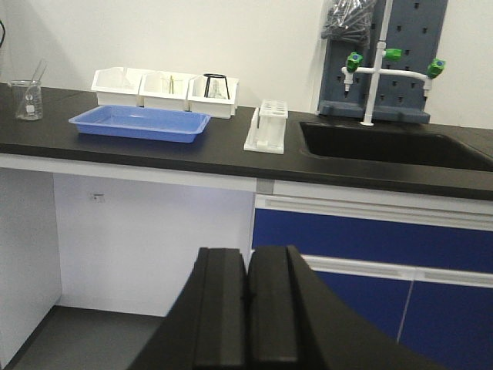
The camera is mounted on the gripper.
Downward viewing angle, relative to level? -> 26 deg
